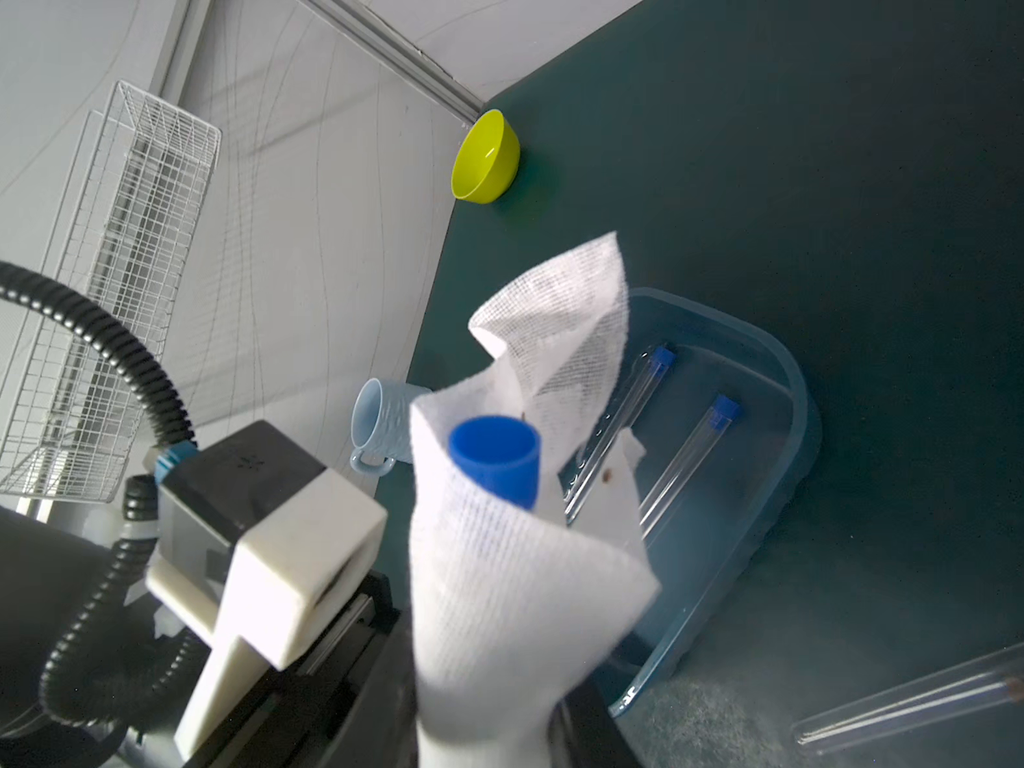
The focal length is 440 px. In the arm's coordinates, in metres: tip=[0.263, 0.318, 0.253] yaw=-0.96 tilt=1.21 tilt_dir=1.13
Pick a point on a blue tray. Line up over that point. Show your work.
Blue tray: at (735, 496)
Going straight down, the gripper lands at: (844, 631)
Gap right in the image ≈ -0.033 m
Gap up in the image ≈ 0.071 m
Image right, in the arm's axes = (cos(yaw), sin(yaw)) = (cos(-0.96), sin(-0.96)) = (0.574, -0.819)
Image up, in the arm's axes = (-sin(yaw), cos(yaw)) = (0.819, 0.574)
Move = gap right * image right + gap up * image up = -0.033 * (0.574, -0.819) + 0.071 * (0.819, 0.574) = (0.039, 0.068) m
New position = tip + move = (0.263, 0.318) + (0.039, 0.068) = (0.302, 0.386) m
Distance to move = sqrt(0.039^2 + 0.068^2) = 0.078 m
Lined up before the move (within 0.02 m)? 0.078 >= 0.02, so no
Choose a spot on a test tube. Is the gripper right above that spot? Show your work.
Test tube: at (722, 412)
Going straight down, the gripper lands at: (844, 631)
Gap right in the image ≈ -0.026 m
Gap up in the image ≈ 0.120 m
Image right, in the arm's axes = (cos(yaw), sin(yaw)) = (cos(-0.96), sin(-0.96)) = (0.574, -0.819)
Image up, in the arm's axes = (-sin(yaw), cos(yaw)) = (0.819, 0.574)
Move = gap right * image right + gap up * image up = -0.026 * (0.574, -0.819) + 0.120 * (0.819, 0.574) = (0.083, 0.090) m
New position = tip + move = (0.263, 0.318) + (0.083, 0.090) = (0.346, 0.408) m
Distance to move = sqrt(0.083^2 + 0.090^2) = 0.122 m
Lined up (within 0.02 m)? 0.122 >= 0.02, so no
